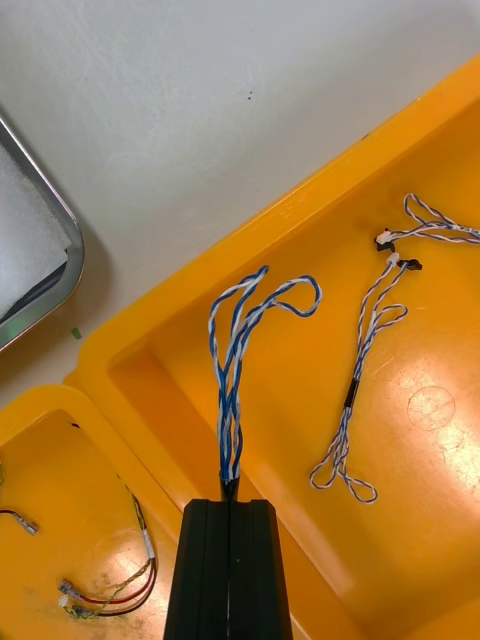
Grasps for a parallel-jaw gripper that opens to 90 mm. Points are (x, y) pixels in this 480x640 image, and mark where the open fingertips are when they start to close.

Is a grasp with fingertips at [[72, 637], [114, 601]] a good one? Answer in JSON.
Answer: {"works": false, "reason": "slips"}

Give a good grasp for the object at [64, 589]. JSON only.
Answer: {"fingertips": [[45, 570], [106, 629]]}

